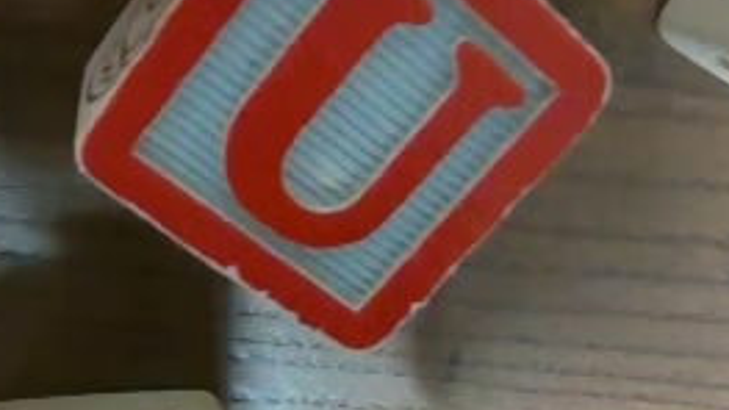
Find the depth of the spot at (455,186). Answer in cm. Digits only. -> 7.2
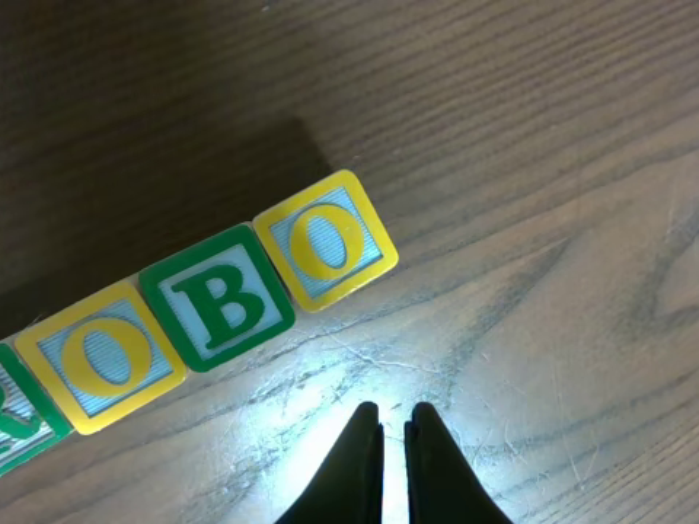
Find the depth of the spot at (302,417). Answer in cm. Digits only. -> 16.1
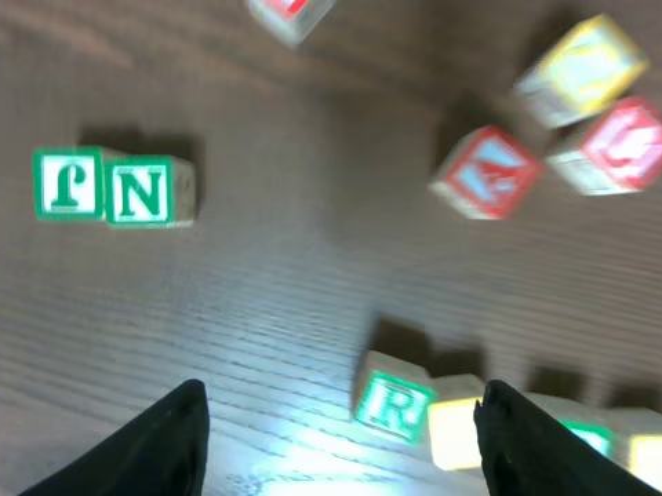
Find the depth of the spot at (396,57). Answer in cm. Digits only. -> 21.5
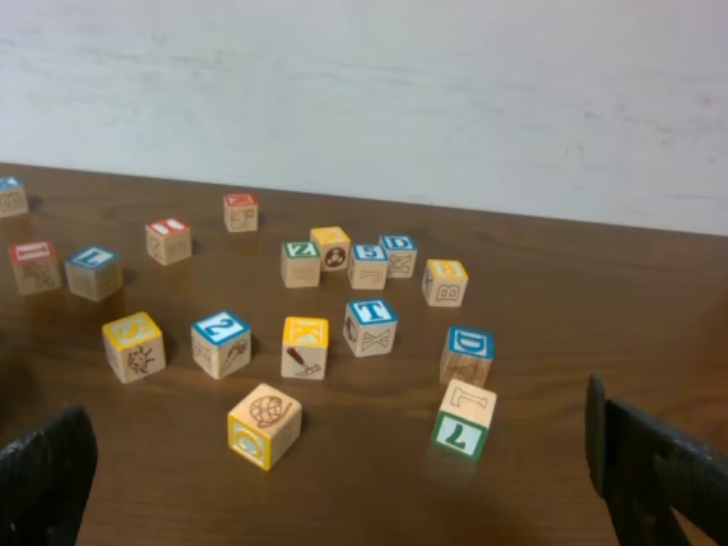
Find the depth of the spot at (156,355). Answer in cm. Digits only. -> 31.7
